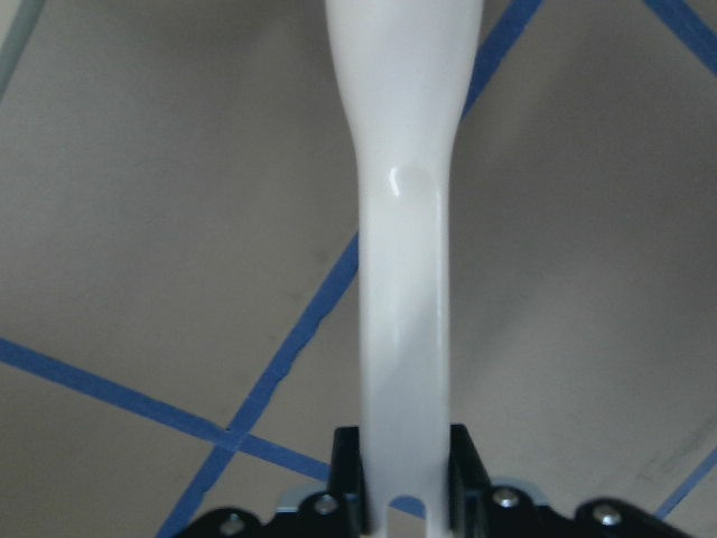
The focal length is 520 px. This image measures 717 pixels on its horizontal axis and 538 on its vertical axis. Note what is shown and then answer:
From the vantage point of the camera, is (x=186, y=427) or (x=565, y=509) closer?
(x=186, y=427)

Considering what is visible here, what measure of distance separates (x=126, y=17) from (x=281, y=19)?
0.048 meters

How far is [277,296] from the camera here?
20.3cm

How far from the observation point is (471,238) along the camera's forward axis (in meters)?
0.208

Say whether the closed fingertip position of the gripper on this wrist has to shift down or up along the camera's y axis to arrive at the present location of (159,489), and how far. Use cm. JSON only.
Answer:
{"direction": "down", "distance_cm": 3.9}

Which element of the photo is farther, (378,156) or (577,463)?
(577,463)

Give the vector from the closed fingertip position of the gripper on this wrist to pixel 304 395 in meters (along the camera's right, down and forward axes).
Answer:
(-0.036, -0.004, 0.063)

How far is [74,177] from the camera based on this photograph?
175 millimetres

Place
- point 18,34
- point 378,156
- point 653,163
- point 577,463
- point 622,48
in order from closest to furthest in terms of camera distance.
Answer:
1. point 378,156
2. point 18,34
3. point 622,48
4. point 653,163
5. point 577,463

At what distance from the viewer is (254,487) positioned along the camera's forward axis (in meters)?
0.237

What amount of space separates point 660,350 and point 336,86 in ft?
0.641

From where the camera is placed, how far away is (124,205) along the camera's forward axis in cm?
18.1

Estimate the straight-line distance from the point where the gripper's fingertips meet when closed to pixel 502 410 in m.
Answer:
0.102

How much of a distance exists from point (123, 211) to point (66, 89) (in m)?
0.042

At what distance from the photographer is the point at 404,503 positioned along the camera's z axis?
142mm

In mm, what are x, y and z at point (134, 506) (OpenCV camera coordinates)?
(-100, 105, 230)

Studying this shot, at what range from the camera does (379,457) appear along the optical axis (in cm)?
13.5

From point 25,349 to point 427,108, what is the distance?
0.561 feet

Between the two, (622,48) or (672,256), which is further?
(672,256)

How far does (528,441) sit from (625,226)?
113 mm

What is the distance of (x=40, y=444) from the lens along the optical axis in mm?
211

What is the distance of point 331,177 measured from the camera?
0.189 m

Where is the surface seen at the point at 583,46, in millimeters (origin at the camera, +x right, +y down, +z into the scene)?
(80, -81, 187)

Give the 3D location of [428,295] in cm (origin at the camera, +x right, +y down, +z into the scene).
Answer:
(1.8, 0.6, 13.6)

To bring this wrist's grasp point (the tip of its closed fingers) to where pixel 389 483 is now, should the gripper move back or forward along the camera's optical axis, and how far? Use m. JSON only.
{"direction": "back", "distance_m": 0.025}

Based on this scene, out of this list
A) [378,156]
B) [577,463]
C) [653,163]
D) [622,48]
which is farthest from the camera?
[577,463]

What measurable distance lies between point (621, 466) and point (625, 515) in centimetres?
20.0
